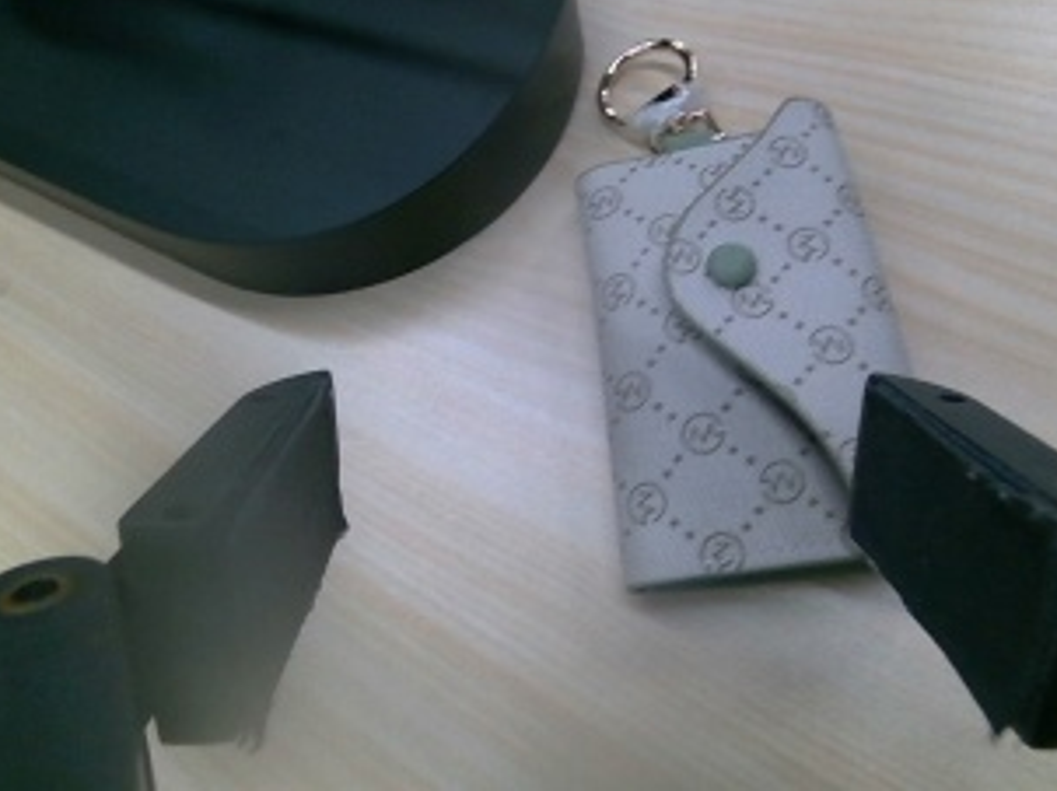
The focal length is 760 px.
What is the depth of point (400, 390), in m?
0.20
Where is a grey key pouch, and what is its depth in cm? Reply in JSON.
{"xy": [733, 386], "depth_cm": 15.8}
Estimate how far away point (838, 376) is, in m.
0.15
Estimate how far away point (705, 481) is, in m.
0.15
